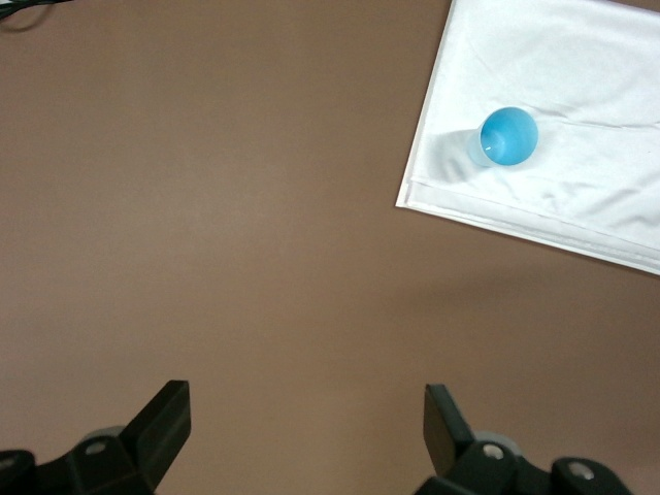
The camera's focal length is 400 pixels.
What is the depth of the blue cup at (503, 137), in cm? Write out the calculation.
True span: about 7.3 cm
Edge pixels: (503, 108), (503, 165)
Span in pixels = 165 - 108 = 57 px
Depth = focal length * true span / span in pixels = 400 * 7.3 / 57 = 51.2 cm
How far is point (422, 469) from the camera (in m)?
0.64
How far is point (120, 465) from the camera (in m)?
0.10
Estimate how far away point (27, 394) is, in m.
0.65
